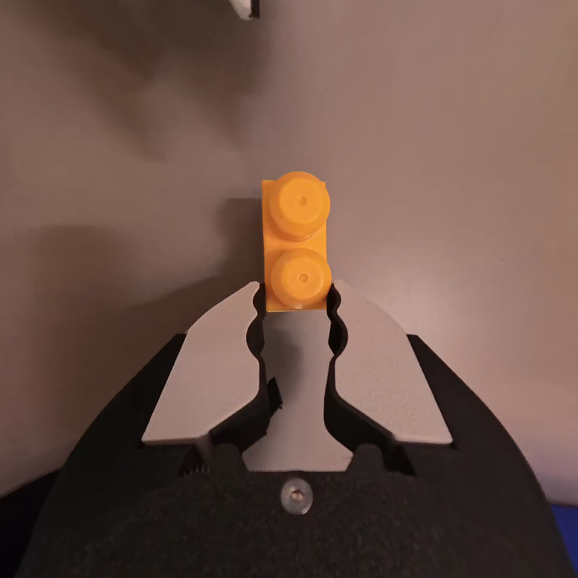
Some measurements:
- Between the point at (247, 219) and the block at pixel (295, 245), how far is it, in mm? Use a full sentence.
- The vector from the block at pixel (295, 245) to the point at (247, 219) has a length of 61 millimetres.
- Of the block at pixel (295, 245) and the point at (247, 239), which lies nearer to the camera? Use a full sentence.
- Of the block at pixel (295, 245) and the point at (247, 239), the camera is closer to the block at pixel (295, 245).
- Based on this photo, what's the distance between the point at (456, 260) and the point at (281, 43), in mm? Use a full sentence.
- Measured point to point, the point at (456, 260) and the point at (281, 43) are 176 millimetres apart.
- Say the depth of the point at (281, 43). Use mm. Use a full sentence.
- The camera sees the point at (281, 43) at a depth of 176 millimetres.
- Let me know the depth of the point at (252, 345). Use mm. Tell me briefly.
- The depth of the point at (252, 345) is 95 millimetres.
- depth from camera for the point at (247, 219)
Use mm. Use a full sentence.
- The range from the camera to the point at (247, 219) is 176 millimetres.
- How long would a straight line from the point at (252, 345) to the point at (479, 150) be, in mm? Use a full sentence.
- The real-world distance between the point at (252, 345) and the point at (479, 150) is approximately 200 millimetres.
